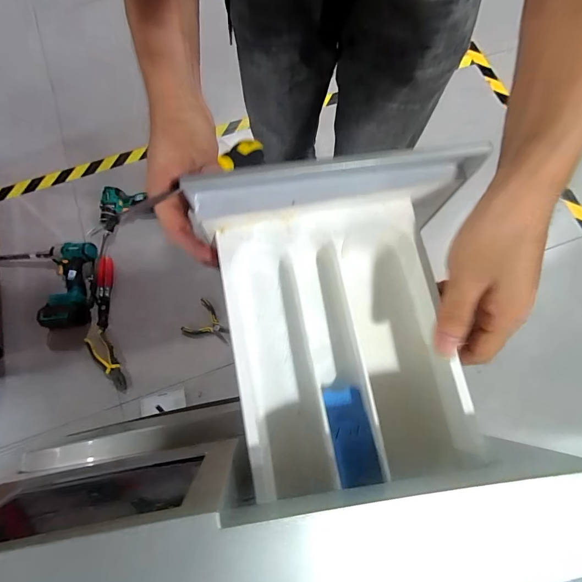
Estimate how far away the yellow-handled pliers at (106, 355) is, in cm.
102.5
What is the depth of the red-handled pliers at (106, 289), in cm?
110.3
